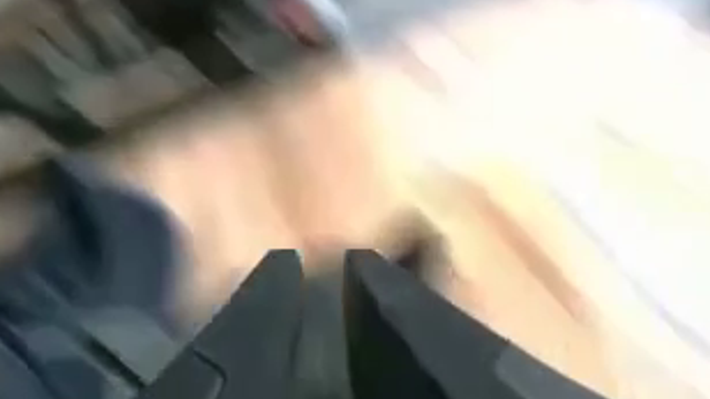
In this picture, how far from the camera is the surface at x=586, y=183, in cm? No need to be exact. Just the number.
44
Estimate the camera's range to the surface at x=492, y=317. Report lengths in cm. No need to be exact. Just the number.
38
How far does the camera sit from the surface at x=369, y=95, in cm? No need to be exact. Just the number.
58
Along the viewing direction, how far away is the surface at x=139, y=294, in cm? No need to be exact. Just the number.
47
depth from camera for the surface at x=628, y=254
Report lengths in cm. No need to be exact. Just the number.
39
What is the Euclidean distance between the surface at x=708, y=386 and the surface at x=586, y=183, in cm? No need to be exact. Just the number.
14
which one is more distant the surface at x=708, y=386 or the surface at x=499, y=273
surface at x=499, y=273
